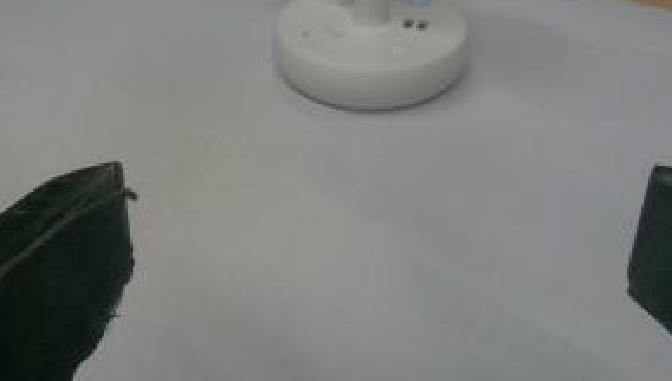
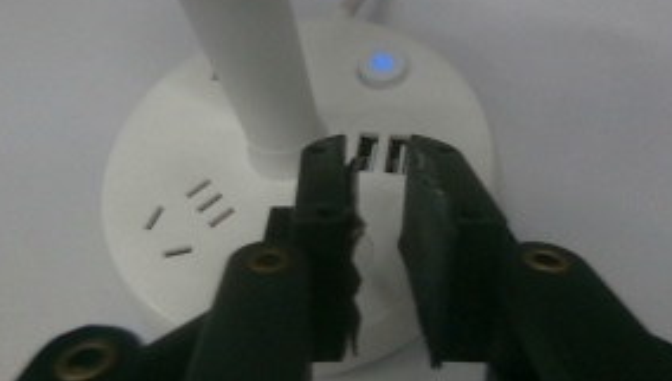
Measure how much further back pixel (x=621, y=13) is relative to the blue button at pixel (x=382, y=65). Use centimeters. 4.5 cm.
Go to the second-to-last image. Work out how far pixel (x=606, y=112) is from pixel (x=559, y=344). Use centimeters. 15.7 cm.
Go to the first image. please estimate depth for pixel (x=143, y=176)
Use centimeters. 25.0 cm.
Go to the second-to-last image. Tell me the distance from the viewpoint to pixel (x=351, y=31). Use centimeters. 29.4 cm.
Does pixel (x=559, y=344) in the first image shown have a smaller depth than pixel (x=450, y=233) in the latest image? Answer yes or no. No.
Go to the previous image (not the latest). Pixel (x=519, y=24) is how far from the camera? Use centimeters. 36.3 cm.
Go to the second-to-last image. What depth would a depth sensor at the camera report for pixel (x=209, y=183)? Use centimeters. 24.6 cm.
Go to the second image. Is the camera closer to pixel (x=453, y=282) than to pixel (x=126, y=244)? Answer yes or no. Yes.
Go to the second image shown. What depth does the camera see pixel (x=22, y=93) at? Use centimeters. 22.2 cm.
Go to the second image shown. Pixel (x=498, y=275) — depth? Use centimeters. 7.5 cm.
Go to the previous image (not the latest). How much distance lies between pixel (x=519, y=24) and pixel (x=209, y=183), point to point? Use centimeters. 25.3 cm.
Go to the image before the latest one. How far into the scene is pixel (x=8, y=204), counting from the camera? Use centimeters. 23.6 cm.
